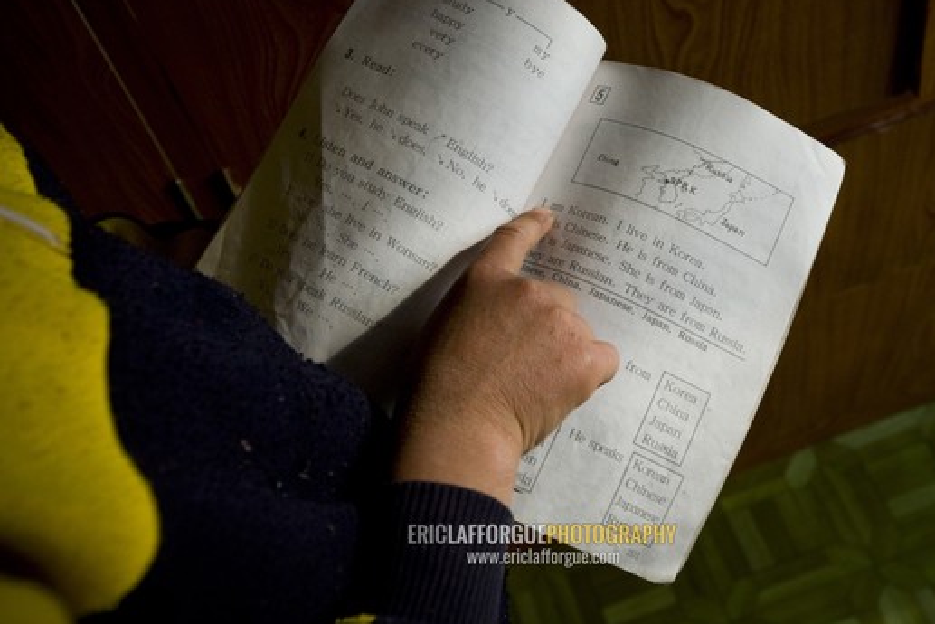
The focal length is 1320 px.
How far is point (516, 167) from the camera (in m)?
0.604
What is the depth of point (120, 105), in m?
0.703
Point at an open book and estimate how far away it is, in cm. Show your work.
Pixel: (623, 234)
Edges: (319, 60), (758, 397)
Size in pixels = sqrt((758 - 319)^2 + (397 - 60)^2) = 553 px
Real size ≈ 25.5 cm
Depth = focal length * real size / size in pixels = 1320 * 25.5 / 553 = 60.9 cm
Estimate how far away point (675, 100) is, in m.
0.626
